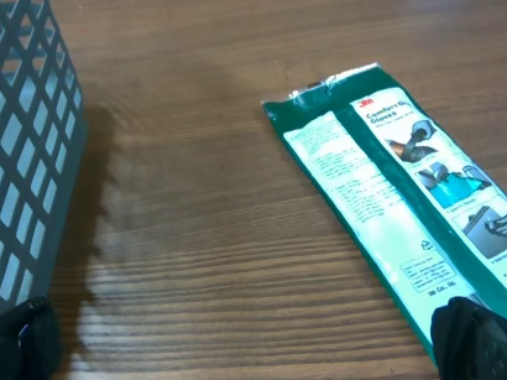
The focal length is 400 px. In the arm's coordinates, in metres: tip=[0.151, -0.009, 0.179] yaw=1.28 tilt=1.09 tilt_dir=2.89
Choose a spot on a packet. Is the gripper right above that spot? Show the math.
Packet: at (453, 243)
Spot straight below the gripper: below the picture
Gap right in the picture: about 0.136 m
Gap up in the picture: about 0.103 m
Picture right, in the arm's axes = (cos(yaw), sin(yaw)) = (cos(1.28), sin(1.28)) = (0.287, 0.958)
Picture up, in the arm's axes = (-sin(yaw), cos(yaw)) = (-0.958, 0.287)
Move = gap right * picture right + gap up * picture up = 0.136 * (0.287, 0.958) + 0.103 * (-0.958, 0.287) = (-0.060, 0.160) m
Goal = tip + move = (0.151, -0.009) + (-0.060, 0.160) = (0.091, 0.151) m
Length of the move = sqrt((-0.060)^2 + 0.160^2) = 0.171 m
Lined up (within 0.02 m)? 0.171 >= 0.02, so no
